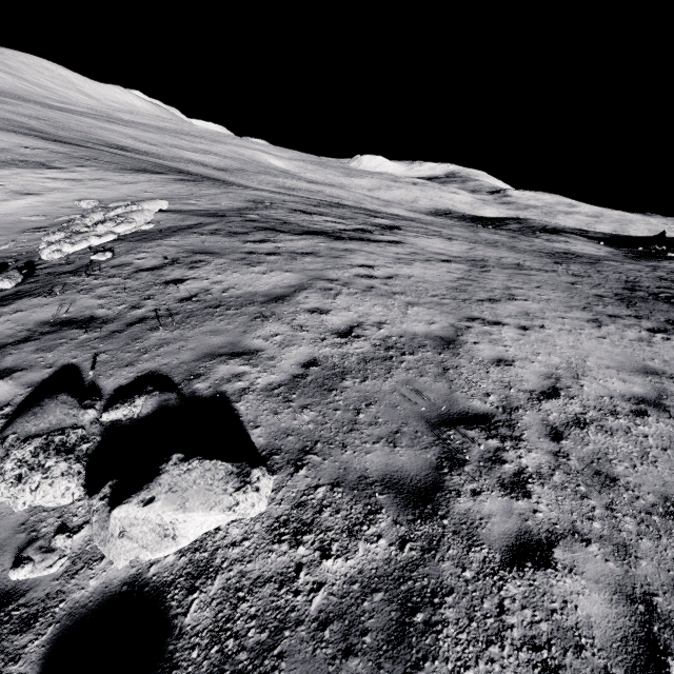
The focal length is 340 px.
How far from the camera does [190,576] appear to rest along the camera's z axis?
3252 millimetres

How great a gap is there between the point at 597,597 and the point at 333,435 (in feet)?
10.3

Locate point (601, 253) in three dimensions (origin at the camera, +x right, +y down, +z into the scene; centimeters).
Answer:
(2795, -884, 3556)

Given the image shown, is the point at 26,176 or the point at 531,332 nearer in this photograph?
the point at 531,332

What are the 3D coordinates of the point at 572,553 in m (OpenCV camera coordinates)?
(2.48, 2.28, 3.55)

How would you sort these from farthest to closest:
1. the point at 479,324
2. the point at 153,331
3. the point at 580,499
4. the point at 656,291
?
the point at 656,291
the point at 479,324
the point at 153,331
the point at 580,499

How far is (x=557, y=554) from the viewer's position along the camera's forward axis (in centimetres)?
351

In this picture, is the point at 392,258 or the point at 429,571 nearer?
the point at 429,571

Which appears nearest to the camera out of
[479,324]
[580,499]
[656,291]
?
[580,499]

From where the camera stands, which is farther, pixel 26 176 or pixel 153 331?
pixel 26 176

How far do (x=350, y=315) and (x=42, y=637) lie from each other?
6580 mm

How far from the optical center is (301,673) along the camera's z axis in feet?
8.78

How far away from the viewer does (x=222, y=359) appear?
6059mm

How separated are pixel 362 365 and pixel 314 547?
338cm

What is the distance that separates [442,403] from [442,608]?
2.92 meters

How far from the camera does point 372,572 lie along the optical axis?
10.7ft

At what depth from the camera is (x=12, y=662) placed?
2.78m

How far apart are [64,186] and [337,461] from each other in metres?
23.4

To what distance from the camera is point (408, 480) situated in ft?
13.5

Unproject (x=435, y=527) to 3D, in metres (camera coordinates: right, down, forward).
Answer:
(1.05, 2.03, 3.61)

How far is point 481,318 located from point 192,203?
1528 cm

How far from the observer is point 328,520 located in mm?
3654

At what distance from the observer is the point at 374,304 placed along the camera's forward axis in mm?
8570
